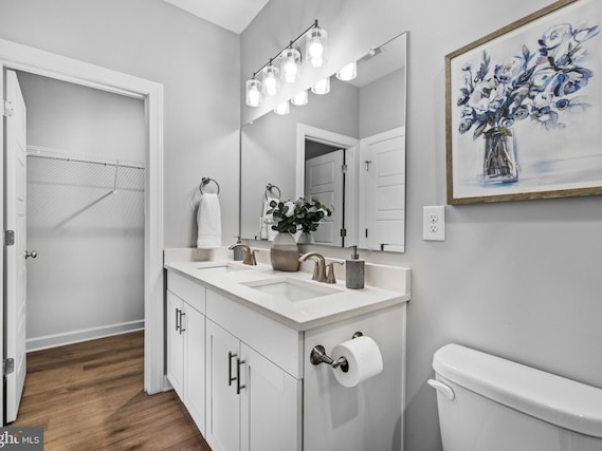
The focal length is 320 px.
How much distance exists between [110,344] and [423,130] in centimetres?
302

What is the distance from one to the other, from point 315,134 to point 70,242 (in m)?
2.49

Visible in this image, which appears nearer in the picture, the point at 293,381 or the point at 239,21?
the point at 293,381

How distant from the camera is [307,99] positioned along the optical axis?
1724mm

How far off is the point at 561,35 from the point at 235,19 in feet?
6.69

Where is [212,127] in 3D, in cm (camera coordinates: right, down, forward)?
(-63, -70, 226)

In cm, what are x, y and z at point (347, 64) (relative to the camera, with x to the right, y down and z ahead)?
(22, -75, 147)

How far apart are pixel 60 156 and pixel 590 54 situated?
3.34 m

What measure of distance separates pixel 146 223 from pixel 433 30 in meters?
1.84

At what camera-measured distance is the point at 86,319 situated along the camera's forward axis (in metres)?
2.89

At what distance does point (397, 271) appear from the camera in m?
1.21

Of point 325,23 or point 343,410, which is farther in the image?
point 325,23

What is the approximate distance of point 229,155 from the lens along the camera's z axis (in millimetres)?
2339

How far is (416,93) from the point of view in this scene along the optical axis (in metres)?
1.18

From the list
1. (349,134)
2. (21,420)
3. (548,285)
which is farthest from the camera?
(21,420)

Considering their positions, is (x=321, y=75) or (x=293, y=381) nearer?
(x=293, y=381)

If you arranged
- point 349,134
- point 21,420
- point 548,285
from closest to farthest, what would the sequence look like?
point 548,285
point 349,134
point 21,420

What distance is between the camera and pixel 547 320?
86 centimetres

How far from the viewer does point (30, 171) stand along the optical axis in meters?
2.63

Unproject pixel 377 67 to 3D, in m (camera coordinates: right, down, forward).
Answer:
(0.32, -0.67, 1.33)

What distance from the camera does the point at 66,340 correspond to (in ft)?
9.15

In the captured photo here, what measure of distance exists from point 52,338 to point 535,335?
338 cm

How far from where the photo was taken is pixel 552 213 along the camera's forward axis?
84 centimetres
